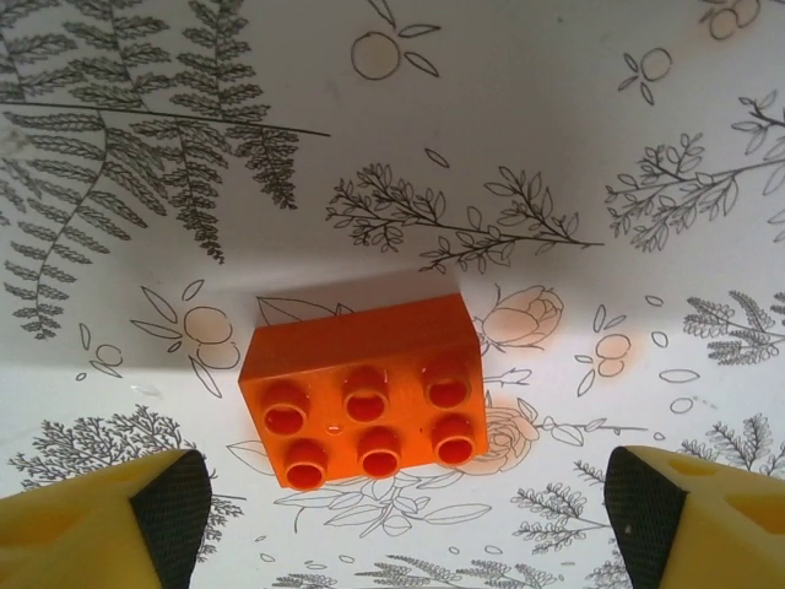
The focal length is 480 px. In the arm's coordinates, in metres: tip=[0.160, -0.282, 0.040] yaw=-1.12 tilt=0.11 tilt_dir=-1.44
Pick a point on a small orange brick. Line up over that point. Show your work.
Small orange brick: at (369, 393)
Going straight down, the gripper lands at: (401, 442)
Gap right in the image ≈ -0.006 m
Gap up in the image ≈ 0.015 m
Image right, in the arm's axes = (cos(yaw), sin(yaw)) = (cos(-1.12), sin(-1.12)) = (0.436, -0.900)
Image up, in the arm's axes = (-sin(yaw), cos(yaw)) = (0.900, 0.436)
Move = gap right × image right + gap up × image up = -0.006 × (0.436, -0.900) + 0.015 × (0.900, 0.436) = (0.011, 0.012) m
Target = tip + move = (0.160, -0.282) + (0.011, 0.012) = (0.171, -0.270) m
Length of the move = √(0.011² + 0.012²) = 0.016 m
Lined up before moving (within 0.02 m)? 0.016 < 0.02, so yes
